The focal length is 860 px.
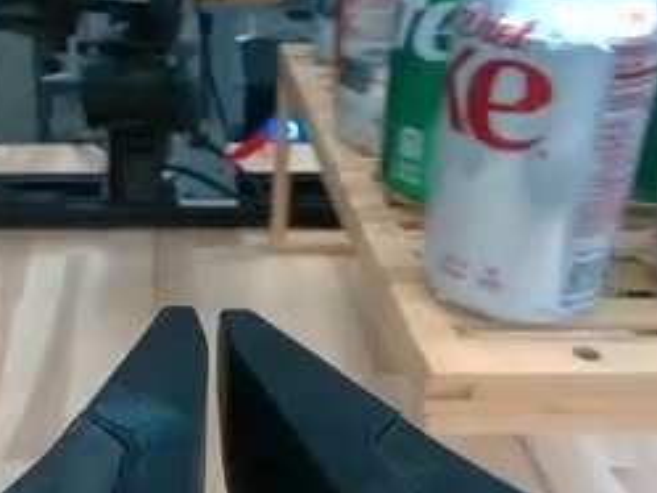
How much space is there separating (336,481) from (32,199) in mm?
676

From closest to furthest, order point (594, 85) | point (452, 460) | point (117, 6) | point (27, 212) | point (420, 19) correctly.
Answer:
point (452, 460)
point (594, 85)
point (420, 19)
point (117, 6)
point (27, 212)

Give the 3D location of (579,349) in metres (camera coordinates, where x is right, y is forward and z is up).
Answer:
(0.082, 0.318, -0.034)

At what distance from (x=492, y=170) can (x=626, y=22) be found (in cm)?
5.8

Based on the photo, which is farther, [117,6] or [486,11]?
[117,6]

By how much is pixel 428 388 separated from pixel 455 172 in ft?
0.240

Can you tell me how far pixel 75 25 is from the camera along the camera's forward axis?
48.6 cm

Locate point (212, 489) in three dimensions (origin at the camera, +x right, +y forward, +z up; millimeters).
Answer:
(-64, 466, -131)

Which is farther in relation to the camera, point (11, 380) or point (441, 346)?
point (11, 380)

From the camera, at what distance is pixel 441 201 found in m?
0.315

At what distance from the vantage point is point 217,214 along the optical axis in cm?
72.1

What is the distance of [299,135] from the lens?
2.306ft

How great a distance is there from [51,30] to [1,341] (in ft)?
0.716

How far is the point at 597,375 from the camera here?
309 millimetres

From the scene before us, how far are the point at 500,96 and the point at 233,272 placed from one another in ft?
1.343

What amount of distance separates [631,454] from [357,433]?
493 mm

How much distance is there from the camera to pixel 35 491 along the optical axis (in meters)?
0.061

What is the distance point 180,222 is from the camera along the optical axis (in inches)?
28.26

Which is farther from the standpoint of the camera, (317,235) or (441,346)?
(317,235)

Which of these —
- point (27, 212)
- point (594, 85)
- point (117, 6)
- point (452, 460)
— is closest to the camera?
point (452, 460)

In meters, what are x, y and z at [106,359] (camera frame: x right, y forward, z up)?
(-0.146, 0.552, -0.075)

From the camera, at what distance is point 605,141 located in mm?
287

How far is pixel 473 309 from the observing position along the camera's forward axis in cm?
32.1
